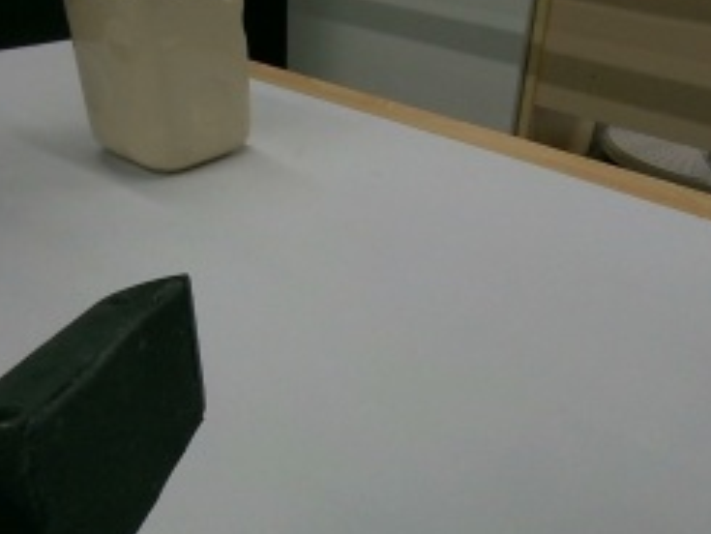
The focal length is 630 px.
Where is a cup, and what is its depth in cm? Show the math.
Position in the image: (161, 56)
Endpoints: (79, 72), (247, 59)
Apparent span = sqrt((247 - 79)**2 + (72 - 59)**2) = 169 px
Real span ~ 9.6 cm
Distance = focal length * real span / apparent span = 630 * 9.6 / 169 = 35.8 cm
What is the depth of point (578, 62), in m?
1.453
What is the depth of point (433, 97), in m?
1.647
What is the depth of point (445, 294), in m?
0.298
